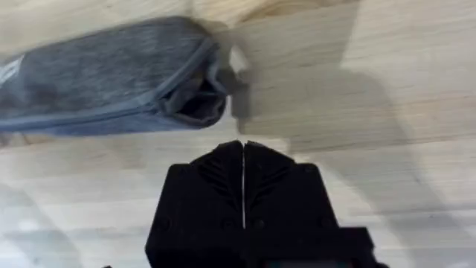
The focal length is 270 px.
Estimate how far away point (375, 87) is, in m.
0.245
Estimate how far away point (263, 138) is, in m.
0.283
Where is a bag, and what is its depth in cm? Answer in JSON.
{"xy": [124, 80], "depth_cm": 19.3}
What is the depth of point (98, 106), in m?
0.194
